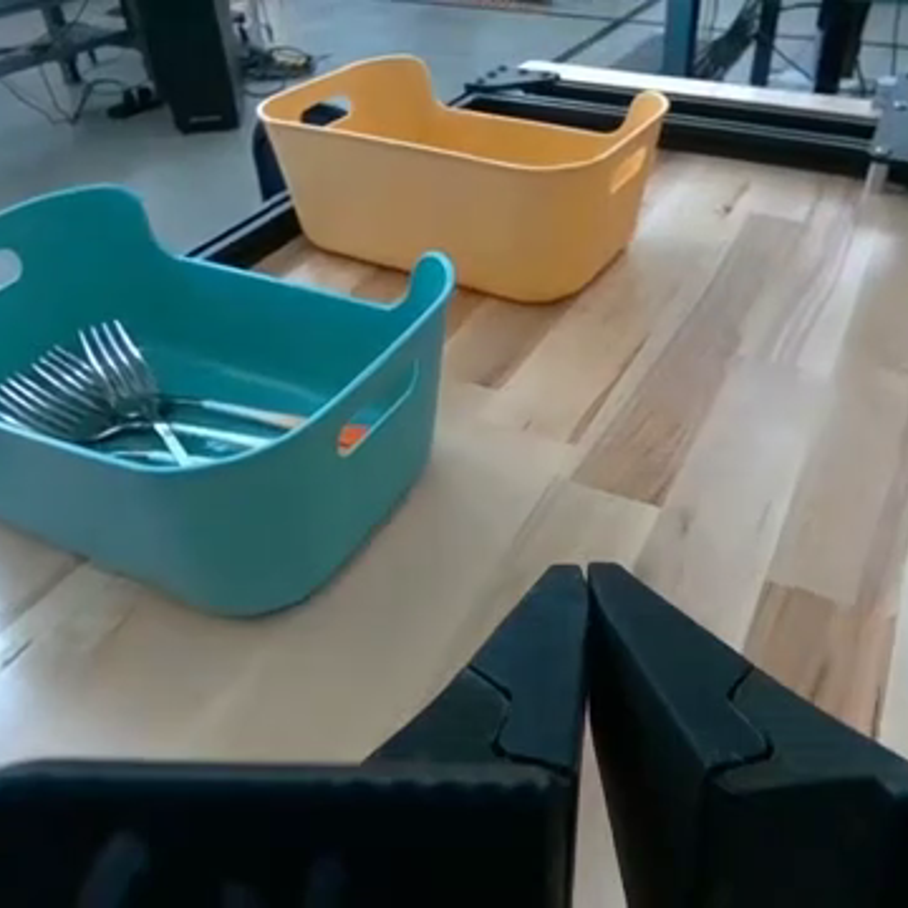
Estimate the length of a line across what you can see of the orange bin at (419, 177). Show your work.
Actual size ~ 19.4 cm
Edges: (277, 151), (639, 204)
Size in the image = sqrt((639 - 277)**2 + (204 - 151)**2) = 366 px
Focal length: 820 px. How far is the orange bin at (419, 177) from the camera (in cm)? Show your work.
Distance from the camera = focal length * actual size / size in the image = 820 * 19.4 / 366 = 43.5 cm
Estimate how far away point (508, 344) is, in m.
0.395
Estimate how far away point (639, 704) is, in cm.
7.5
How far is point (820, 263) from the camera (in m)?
0.457
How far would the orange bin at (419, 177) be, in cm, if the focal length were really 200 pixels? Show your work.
Distance from the camera = focal length * actual size / size in the image = 200 * 19.4 / 366 = 10.6 cm
